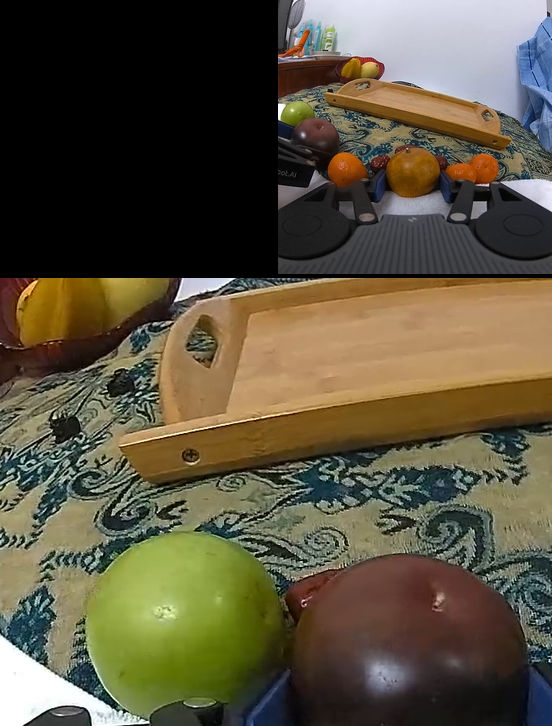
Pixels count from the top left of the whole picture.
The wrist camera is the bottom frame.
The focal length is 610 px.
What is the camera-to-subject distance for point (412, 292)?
46.6 cm

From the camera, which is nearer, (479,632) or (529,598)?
(479,632)

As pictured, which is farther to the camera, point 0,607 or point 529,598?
point 0,607

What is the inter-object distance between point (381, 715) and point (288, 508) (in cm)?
13.6

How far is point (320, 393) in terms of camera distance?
0.320m

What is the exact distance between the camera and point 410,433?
272 mm

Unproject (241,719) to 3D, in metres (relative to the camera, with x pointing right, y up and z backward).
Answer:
(-0.008, -0.041, -0.111)

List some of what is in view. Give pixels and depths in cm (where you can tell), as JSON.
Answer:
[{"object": "dark red ribbed glass bowl", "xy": [2, 321]}, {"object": "yellow star fruit", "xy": [67, 296], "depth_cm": 49.3}, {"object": "dark purple round plum", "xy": [410, 669], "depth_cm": 12.4}, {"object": "green round apple", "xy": [183, 625], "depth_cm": 15.3}]

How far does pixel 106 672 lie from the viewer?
160 millimetres

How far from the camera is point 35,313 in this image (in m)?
0.502

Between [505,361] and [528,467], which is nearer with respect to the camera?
[528,467]

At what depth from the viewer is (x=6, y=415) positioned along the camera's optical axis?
0.470 m

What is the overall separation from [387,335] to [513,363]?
9.5 cm

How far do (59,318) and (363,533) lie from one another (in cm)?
40.0

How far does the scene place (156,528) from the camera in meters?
0.264

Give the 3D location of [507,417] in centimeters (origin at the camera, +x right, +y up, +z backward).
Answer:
(10.6, 4.0, -26.6)

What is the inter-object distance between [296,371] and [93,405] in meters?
0.145

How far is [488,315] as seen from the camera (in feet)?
1.278
